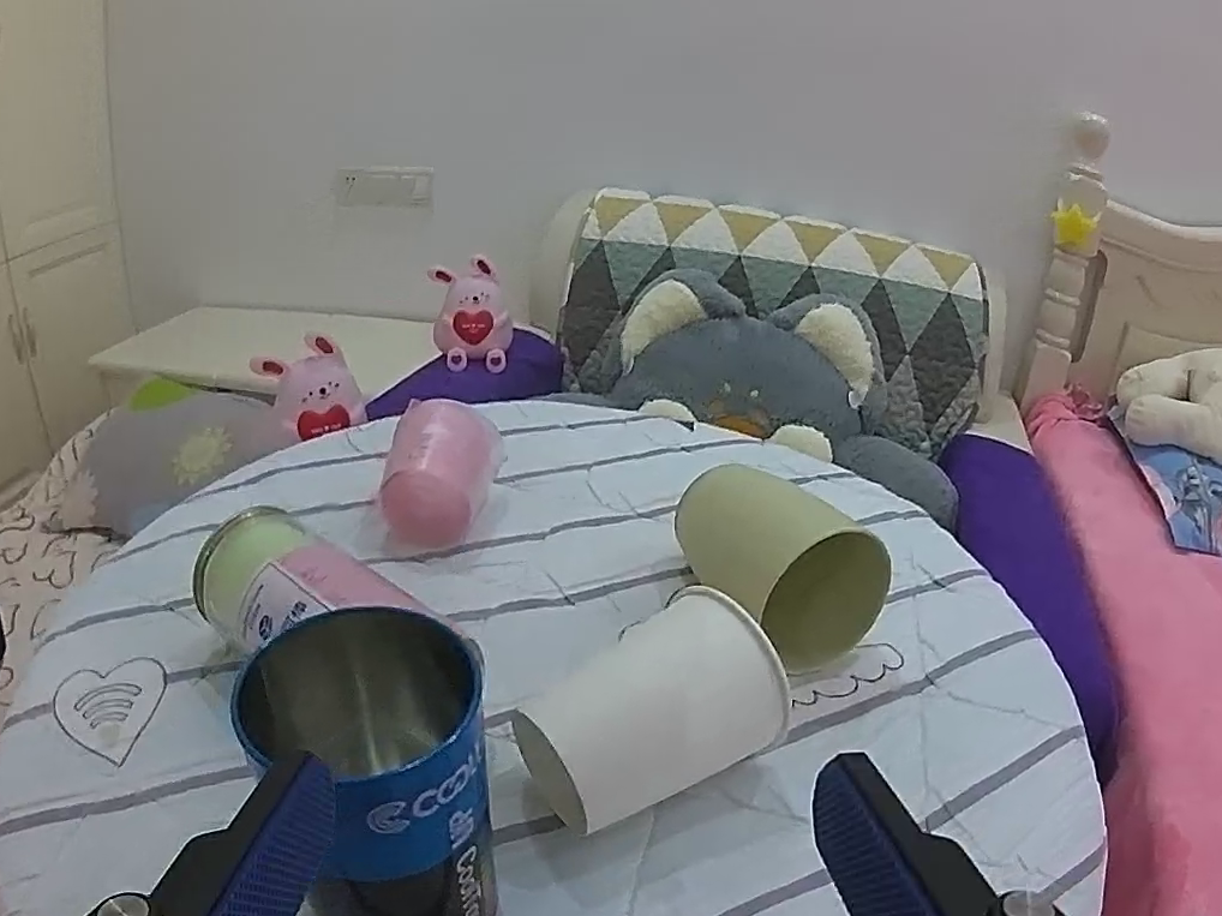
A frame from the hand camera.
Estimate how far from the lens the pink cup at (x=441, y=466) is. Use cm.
Close to 39 cm.
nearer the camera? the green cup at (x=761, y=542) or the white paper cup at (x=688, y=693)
The white paper cup, it seems.
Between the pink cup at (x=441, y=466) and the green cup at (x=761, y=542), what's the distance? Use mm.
~174 mm
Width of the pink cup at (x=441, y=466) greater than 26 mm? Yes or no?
Yes.
